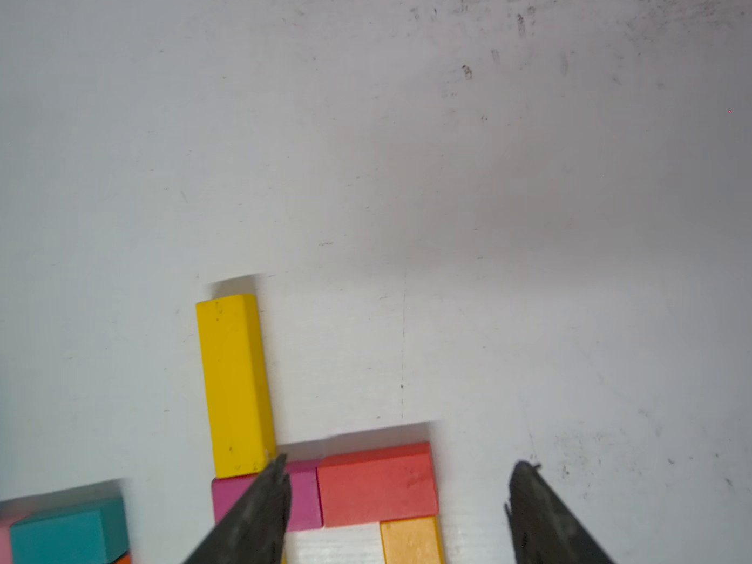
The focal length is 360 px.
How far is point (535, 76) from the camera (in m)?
0.214
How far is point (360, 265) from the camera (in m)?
0.215
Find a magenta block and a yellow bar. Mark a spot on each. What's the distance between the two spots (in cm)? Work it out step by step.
Magenta block: pixel (228, 489), depth ≈ 19.6 cm
Yellow bar: pixel (228, 316), depth ≈ 20.3 cm
Offset across the image ≈ 8.6 cm
Depth offset = 20.3 − 19.6 = 0.7 cm
Distance = √(offset across the image² + depth offset²) = √(8.6² + 0.7²) = 8.6 cm
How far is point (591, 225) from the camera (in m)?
0.203
